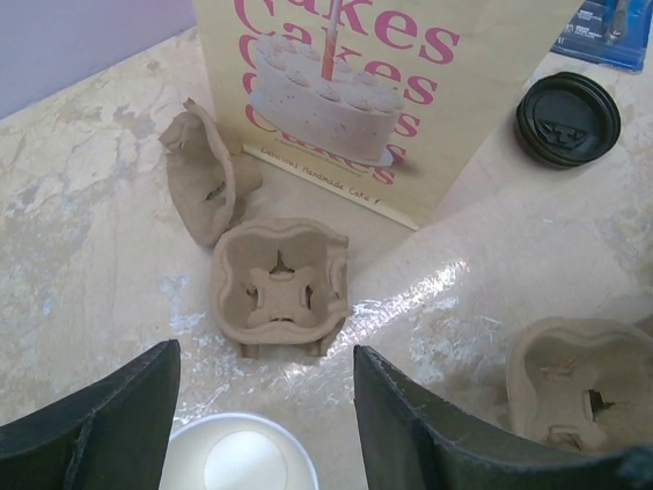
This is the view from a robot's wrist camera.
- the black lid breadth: 9.1 cm
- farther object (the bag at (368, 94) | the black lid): the black lid
